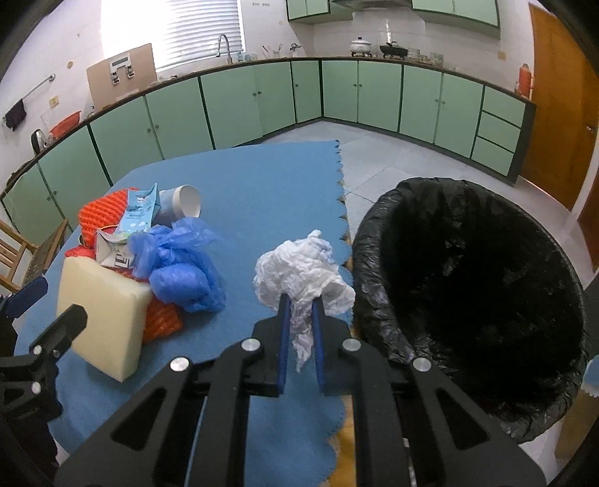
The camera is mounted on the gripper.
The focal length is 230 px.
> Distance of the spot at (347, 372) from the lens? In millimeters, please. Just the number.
68
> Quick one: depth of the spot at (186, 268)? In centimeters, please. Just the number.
16
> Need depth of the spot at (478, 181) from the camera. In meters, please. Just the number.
1.27
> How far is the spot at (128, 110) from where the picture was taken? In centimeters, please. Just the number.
97
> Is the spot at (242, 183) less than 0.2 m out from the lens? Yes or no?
No
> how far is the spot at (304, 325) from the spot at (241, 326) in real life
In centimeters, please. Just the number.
8
